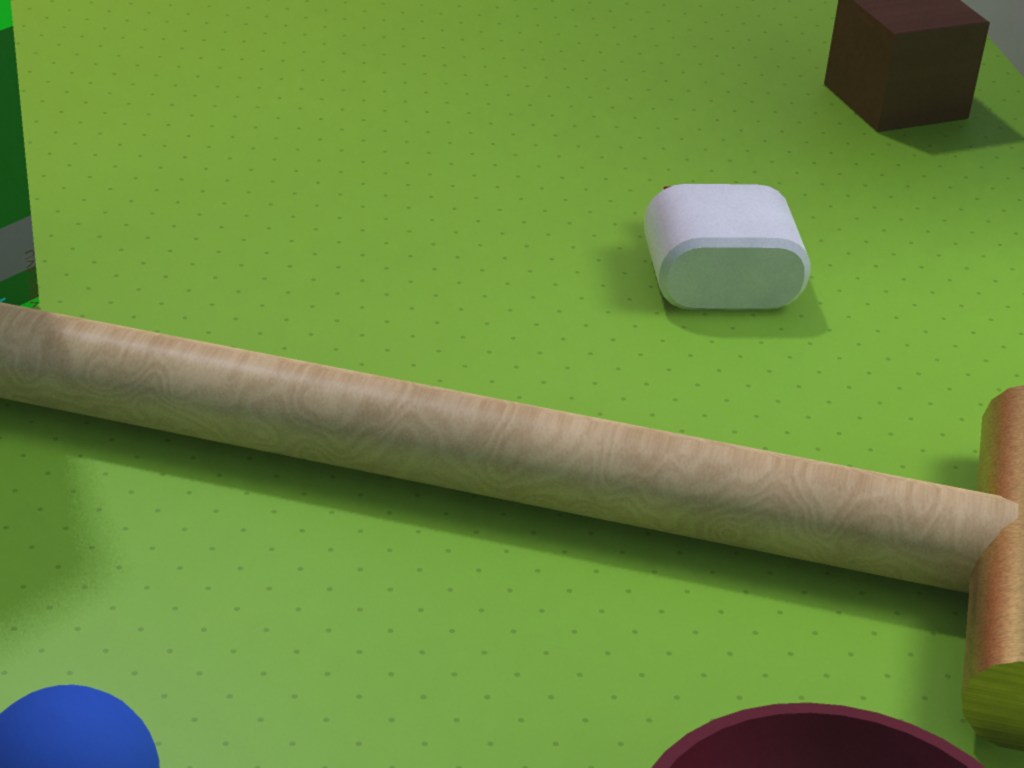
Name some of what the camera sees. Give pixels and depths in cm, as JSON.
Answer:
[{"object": "block", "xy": [906, 60], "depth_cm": 66.5}]

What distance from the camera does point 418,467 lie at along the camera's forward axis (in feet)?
1.61

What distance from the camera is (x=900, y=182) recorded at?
2.136 feet

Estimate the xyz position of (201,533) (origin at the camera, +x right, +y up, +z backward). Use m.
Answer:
(-0.077, -0.037, -0.482)

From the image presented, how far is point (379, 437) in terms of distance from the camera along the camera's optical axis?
1.602ft

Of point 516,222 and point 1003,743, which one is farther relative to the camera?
point 516,222

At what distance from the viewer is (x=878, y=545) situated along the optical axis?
0.47 meters

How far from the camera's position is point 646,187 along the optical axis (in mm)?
638

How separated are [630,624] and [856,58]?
29.4 cm

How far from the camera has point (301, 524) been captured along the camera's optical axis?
487 mm

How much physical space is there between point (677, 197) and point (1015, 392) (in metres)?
0.12

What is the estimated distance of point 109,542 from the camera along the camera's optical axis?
18.77 inches

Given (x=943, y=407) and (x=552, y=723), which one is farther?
(x=943, y=407)

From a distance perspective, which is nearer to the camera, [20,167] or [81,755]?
[81,755]

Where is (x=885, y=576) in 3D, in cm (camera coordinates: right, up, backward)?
(9.2, -4.8, -47.9)

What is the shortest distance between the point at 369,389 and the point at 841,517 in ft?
0.40

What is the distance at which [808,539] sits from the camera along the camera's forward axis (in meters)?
0.47

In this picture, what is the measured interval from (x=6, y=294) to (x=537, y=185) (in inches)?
7.05
